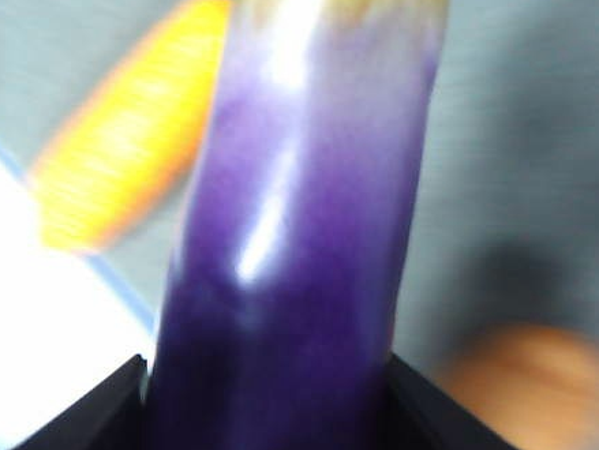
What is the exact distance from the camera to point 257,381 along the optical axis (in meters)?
0.080

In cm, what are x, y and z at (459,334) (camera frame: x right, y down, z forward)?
(7.1, 4.9, 28.1)

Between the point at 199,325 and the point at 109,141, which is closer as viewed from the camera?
the point at 199,325

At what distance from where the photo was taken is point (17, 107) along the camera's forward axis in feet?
0.935

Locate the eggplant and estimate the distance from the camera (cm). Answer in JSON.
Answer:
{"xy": [292, 308], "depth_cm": 8.1}

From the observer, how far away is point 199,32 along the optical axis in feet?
0.770

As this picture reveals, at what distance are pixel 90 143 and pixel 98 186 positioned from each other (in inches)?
0.68

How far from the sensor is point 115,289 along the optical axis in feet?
0.942

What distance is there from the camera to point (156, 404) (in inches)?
3.48

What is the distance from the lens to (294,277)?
81mm

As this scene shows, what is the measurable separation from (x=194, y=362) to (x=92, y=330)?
0.226 metres

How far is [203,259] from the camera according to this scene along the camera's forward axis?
0.083 metres

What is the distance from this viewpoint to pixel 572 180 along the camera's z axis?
0.897 ft

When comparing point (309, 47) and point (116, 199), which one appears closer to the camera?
point (309, 47)

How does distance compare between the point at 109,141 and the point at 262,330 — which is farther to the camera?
the point at 109,141

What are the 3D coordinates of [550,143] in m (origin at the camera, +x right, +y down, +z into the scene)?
(0.107, -0.035, 0.273)

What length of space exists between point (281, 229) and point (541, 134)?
0.223m

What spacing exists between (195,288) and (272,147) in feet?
0.071
